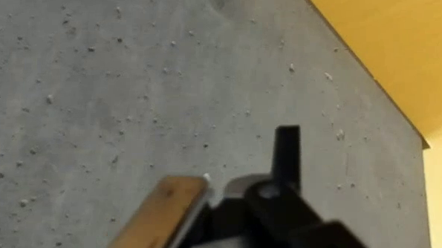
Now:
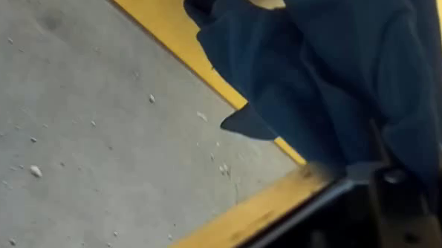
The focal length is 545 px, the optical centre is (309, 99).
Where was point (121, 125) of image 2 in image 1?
[268, 108]
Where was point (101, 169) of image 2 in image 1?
[251, 162]
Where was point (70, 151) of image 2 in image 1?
[231, 149]
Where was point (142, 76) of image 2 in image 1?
[286, 41]
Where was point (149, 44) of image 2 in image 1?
out of view
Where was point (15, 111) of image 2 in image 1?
[195, 116]
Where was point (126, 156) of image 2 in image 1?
[270, 142]
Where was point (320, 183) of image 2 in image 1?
on the gripper
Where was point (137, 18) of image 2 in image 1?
out of view
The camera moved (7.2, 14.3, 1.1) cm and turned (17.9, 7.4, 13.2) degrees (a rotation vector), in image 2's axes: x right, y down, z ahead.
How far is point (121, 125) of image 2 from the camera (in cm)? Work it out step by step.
In image 1: (268, 108)
Lens distortion: small
Without the rotation = (268, 108) rotated by (-17.9, -7.4, -13.2) degrees = (216, 304)
Disparity in y = 304 - 125 = 179 px
Pixels from centre = 304 - 99 = 205 px
Depth = (focal length * move down - pixels from centre * move ahead) / disparity = (545 * 14.3 - 205 * 1.1) / 179 = (7793.5 - 225.5) / 179 = 7568 / 179 = 42.3 cm
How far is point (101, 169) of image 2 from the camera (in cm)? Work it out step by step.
In image 1: (251, 162)
Lens distortion: small
Without the rotation = (251, 162) rotated by (-17.9, -7.4, -13.2) degrees = (209, 372)
Disparity in y = 372 - 169 = 203 px
Pixels from centre = 372 - 99 = 273 px
Depth = (focal length * move down - pixels from centre * move ahead) / disparity = (545 * 14.3 - 273 * 1.1) / 203 = (7793.5 - 300.3) / 203 = 7493.2 / 203 = 36.9 cm
